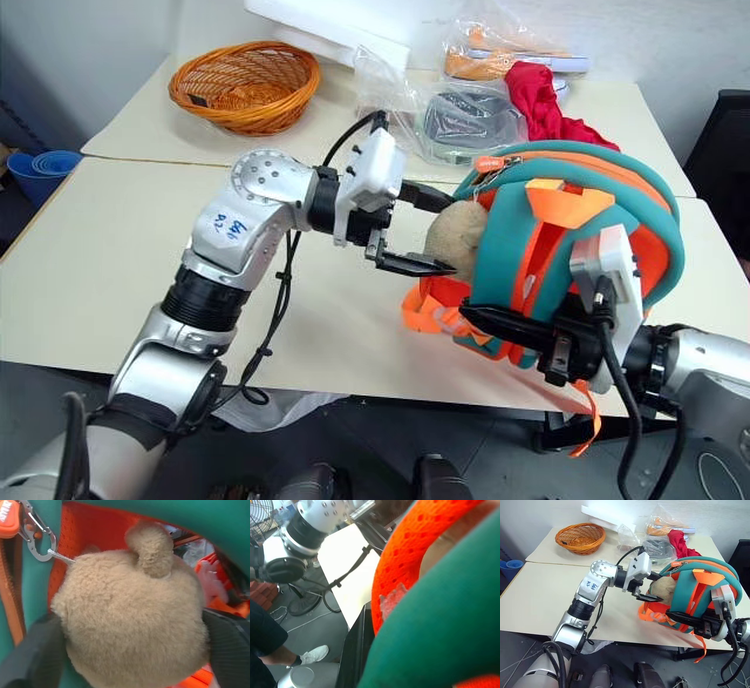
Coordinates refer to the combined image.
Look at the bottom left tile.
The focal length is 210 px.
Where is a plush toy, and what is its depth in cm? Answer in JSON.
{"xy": [133, 623], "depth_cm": 7.7}
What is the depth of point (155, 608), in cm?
7.9
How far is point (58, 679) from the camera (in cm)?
8.0
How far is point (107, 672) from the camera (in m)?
0.086
